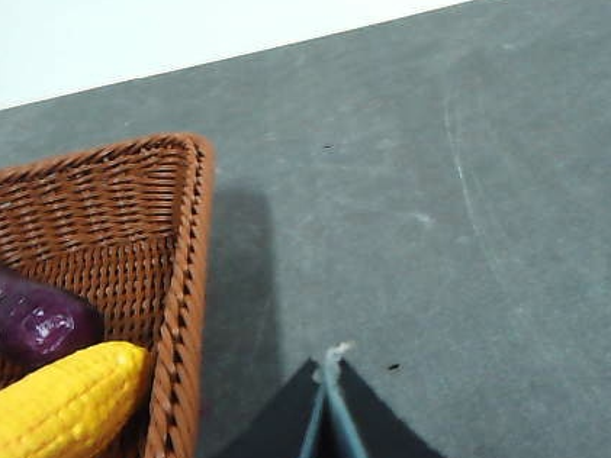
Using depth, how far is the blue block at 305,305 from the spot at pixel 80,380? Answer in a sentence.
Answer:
I can't answer that: there isn't a blue block in the photo.
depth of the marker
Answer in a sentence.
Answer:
I can't spot any marker.
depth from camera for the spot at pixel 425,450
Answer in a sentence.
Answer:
The picture puts the spot at pixel 425,450 at a depth of 91 mm.
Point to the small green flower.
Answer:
I can't find the small green flower in this picture.
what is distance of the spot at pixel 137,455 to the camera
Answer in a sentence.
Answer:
The camera sees the spot at pixel 137,455 at a depth of 267 mm.
